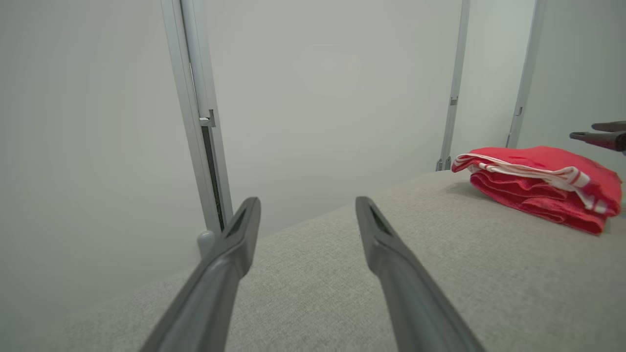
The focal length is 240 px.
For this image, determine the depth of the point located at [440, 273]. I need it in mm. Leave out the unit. 224
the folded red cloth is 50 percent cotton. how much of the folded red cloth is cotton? it's 50 percent cotton.
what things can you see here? gripper fingers, folded cloth, grey surface, pale panels, metal posts
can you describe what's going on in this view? a gripper's two dark fingers reach out over a grey, speckled surface with nothing between them. a folded red cloth with white trim sits off to the right, with the tip of another dark gripper-like thing near it. pale panels with metal posts close off the back.
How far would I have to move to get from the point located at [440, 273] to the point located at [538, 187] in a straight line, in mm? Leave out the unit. 215
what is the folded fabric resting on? the grey speckled surface
